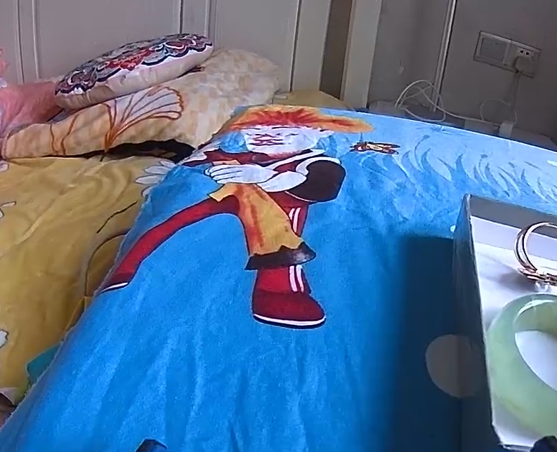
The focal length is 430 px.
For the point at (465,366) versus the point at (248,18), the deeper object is the point at (248,18).
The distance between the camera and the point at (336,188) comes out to 12.1 in.
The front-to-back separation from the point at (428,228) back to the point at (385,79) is 32.7 in.
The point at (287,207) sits 11.1 in from the camera.
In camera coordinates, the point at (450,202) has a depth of 11.7 in.
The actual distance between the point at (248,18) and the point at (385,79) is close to 15.7 in.
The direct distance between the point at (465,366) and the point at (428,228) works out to 4.8 in.
